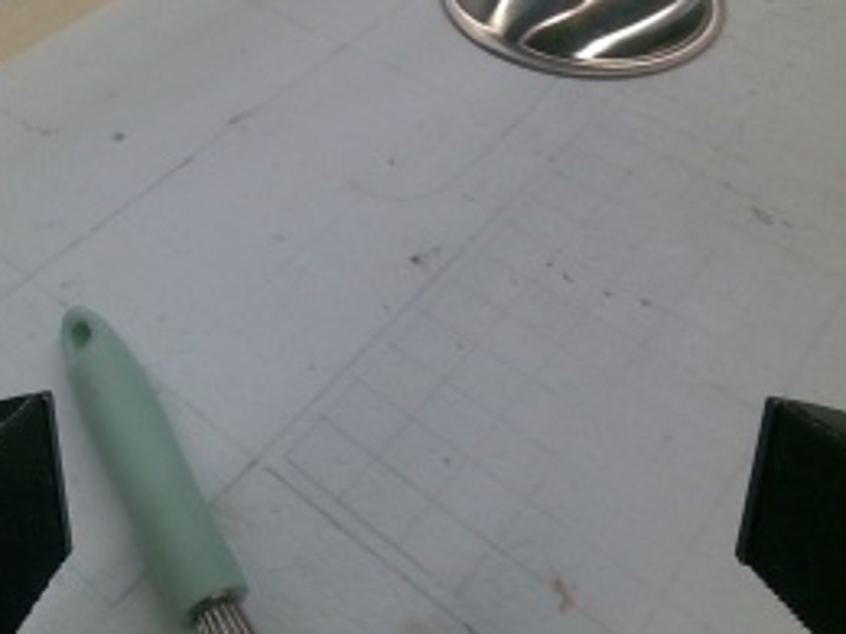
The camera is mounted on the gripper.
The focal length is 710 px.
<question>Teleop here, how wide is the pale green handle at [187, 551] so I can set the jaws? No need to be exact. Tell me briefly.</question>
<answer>The pale green handle at [187, 551] measures 0.02 m across.</answer>
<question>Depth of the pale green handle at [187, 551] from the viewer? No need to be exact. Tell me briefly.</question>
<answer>The depth of the pale green handle at [187, 551] is 0.20 m.</answer>
